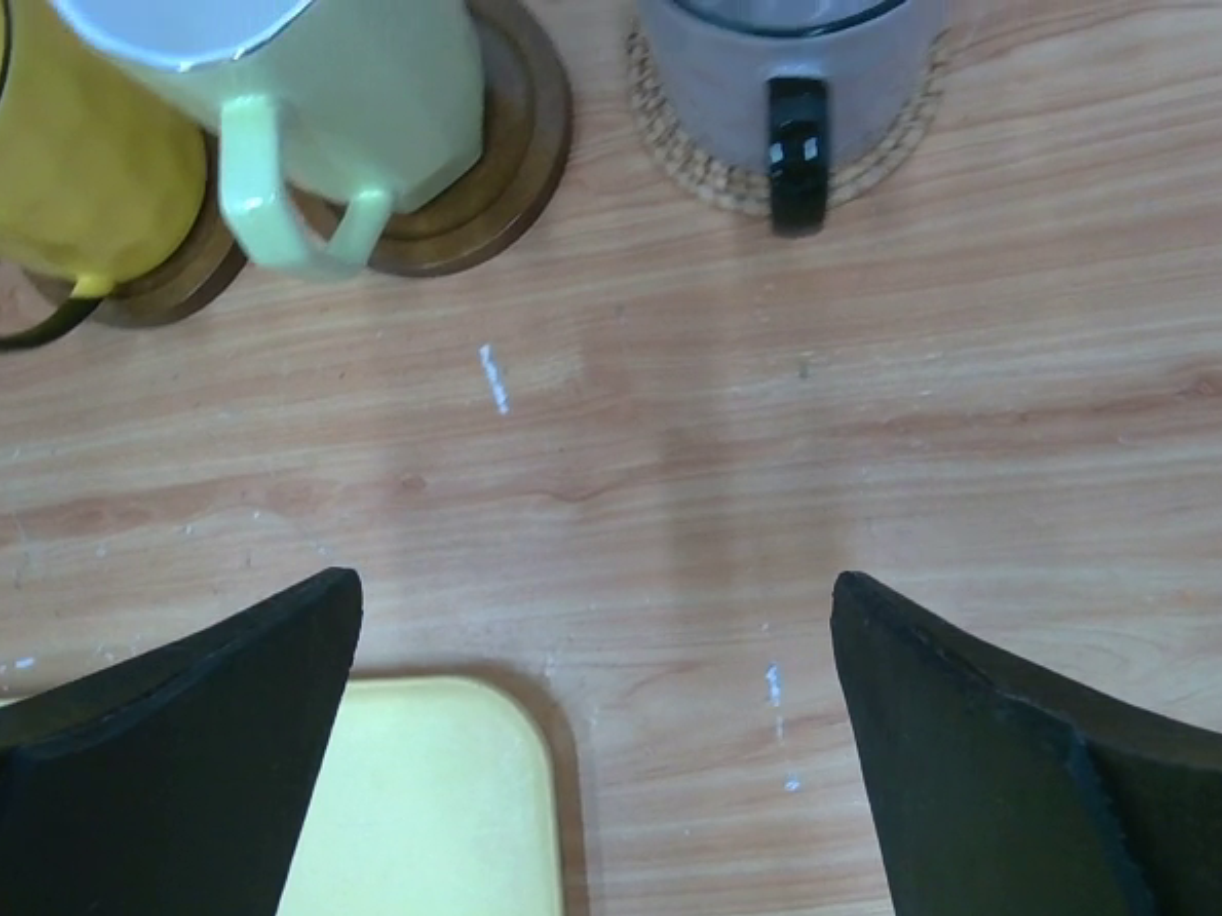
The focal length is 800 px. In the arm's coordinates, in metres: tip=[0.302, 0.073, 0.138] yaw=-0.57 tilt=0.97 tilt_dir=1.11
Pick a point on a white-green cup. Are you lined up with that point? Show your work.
White-green cup: pixel (366, 81)
Going straight down, the gripper lands at: (668, 579)
Gap right in the image ~ -0.064 m
Gap up in the image ~ 0.125 m
Image right, in the arm's axes = (cos(yaw), sin(yaw)) = (cos(-0.57), sin(-0.57)) = (0.842, -0.540)
Image up, in the arm's axes = (-sin(yaw), cos(yaw)) = (0.540, 0.842)
Move = gap right * image right + gap up * image up = -0.064 * (0.842, -0.540) + 0.125 * (0.540, 0.842) = (0.014, 0.140) m
Goal = tip + move = (0.302, 0.073) + (0.014, 0.140) = (0.316, 0.213) m
Length of the move = sqrt(0.014**2 + 0.140**2) = 0.141 m
Lined up (within 0.02 m)? 0.141 >= 0.02, so no
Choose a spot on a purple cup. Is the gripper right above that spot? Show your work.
Purple cup: pixel (797, 62)
Going straight down, the gripper lands at: (668, 579)
Gap right in the image ~ 0.042 m
Gap up in the image ~ 0.122 m
Image right, in the arm's axes = (cos(yaw), sin(yaw)) = (cos(-0.57), sin(-0.57)) = (0.842, -0.540)
Image up, in the arm's axes = (-sin(yaw), cos(yaw)) = (0.540, 0.842)
Move = gap right * image right + gap up * image up = 0.042 * (0.842, -0.540) + 0.122 * (0.540, 0.842) = (0.101, 0.080) m
Goal = tip + move = (0.302, 0.073) + (0.101, 0.080) = (0.403, 0.153) m
Length of the move = sqrt(0.101**2 + 0.080**2) = 0.129 m
Lined up (within 0.02 m)? 0.129 >= 0.02, so no
